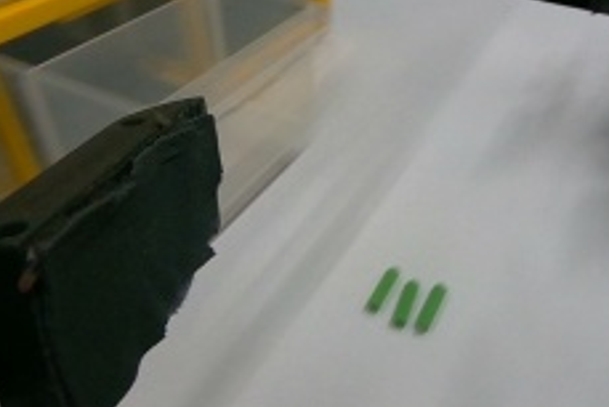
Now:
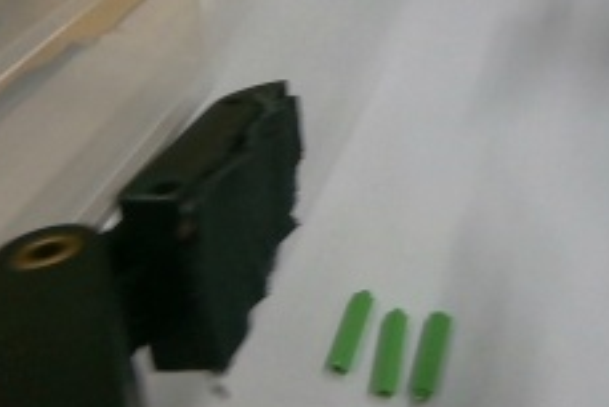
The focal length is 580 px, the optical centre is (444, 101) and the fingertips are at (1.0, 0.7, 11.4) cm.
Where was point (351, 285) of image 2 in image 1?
[387, 262]
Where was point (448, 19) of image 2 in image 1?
[474, 109]
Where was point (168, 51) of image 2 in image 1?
[289, 114]
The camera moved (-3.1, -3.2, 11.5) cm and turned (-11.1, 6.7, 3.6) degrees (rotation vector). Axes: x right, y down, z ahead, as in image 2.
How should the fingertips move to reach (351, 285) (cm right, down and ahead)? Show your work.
Same point in image 1: (387, 262)
Lens distortion: small
Without the rotation = (387, 262) rotated by (11.1, -6.7, -3.6) degrees = (327, 153)
Parallax in y = 153 - 285 = -132 px
Pixels from centre = 153 - 101 = 52 px
Depth = (focal length * move down - pixels from centre * move ahead) / parallax = (580 * (-3.2) - 52 * 11.5) / (-132) = (-1856 - 598) / (-132) = -2454 / (-132) = 18.6 cm
Right of the camera = (x - centre x) * depth / focal length = (351 - 444) * 18.6 / 580 = -3.0 cm
Down from the camera = (y - centre y) * depth / focal length = (285 - 101) * 18.6 / 580 = 5.9 cm
Offset = (right, down, depth) - fingertips = (-3.0, 5.9, 18.6) - (1.0, 0.7, 11.4) = (-4.0, 5.2, 7.2) cm
Between the fingers? no
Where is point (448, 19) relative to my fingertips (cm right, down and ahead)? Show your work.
Same point in image 1: (474, 109)
Lens distortion: small
Without the rotation = (474, 109) rotated by (11.1, -6.7, -3.6) degrees = (403, -4)
Parallax in x = 403 - 448 = -45 px
Pixels from centre = 403 - 444 = -41 px
Depth = (focal length * move right - pixels from centre * move ahead) / parallax = (580 * (-3.1) - (-41) * 11.5) / (-45) = (-1798 - (-471.5)) / (-45) = -1326.5 / (-45) = 29.5 cm
Right of the camera = (x - centre x) * depth / focal length = (448 - 444) * 29.5 / 580 = 0.2 cm
Down from the camera = (y - centre y) * depth / focal length = (19 - 101) * 29.5 / 580 = -4.2 cm
Offset = (right, down, depth) - fingertips = (0.2, -4.2, 29.5) - (1.0, 0.7, 11.4) = (-0.8, -4.9, 18.1) cm
Between the fingers? no
